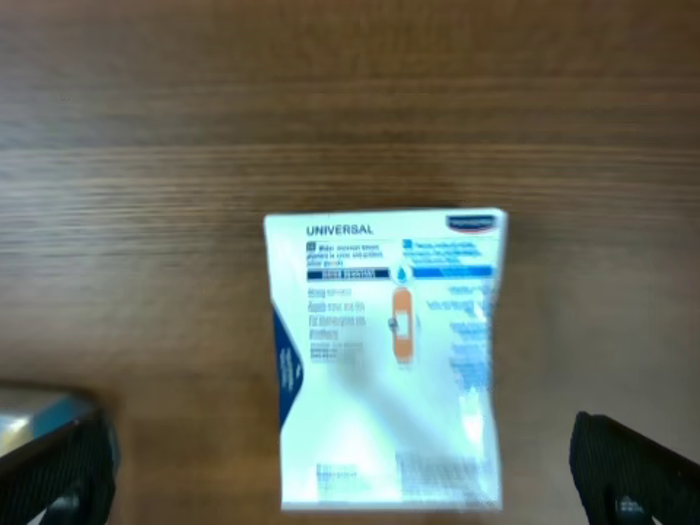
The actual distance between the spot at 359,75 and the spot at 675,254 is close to 154 mm.
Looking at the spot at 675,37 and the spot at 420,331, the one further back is the spot at 675,37.
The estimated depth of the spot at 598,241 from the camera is 199 mm.
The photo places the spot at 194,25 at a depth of 194 mm.
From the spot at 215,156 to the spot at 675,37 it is 197 mm.
